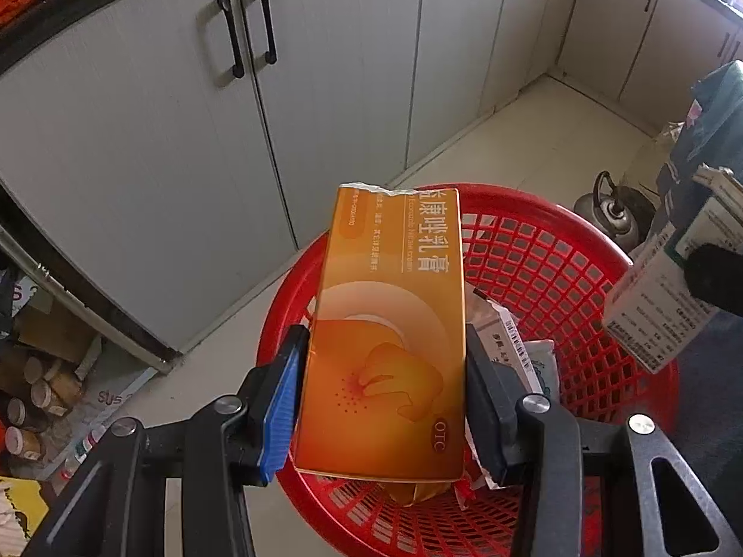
(1) Does the orange medicine box at (382, 395) have a width larger than 80 mm?
A. No
B. Yes
Solution: A. No
(2) I'm trying to figure out the layout here. Is the orange medicine box at (382, 395) on the left or the right of the metal kettle in the photo?
A. left
B. right
Solution: A. left
(3) the spot where the red basket at (535, 257) is: what camera-relative move (left/right, up/down, forward/back) gets the orange medicine box at (382, 395) there?
A. left: 96 mm, up: 31 mm, forward: 123 mm
B. right: 96 mm, up: 31 mm, forward: 123 mm
C. right: 96 mm, down: 31 mm, forward: 123 mm
D. left: 96 mm, down: 31 mm, forward: 123 mm
Solution: B. right: 96 mm, up: 31 mm, forward: 123 mm
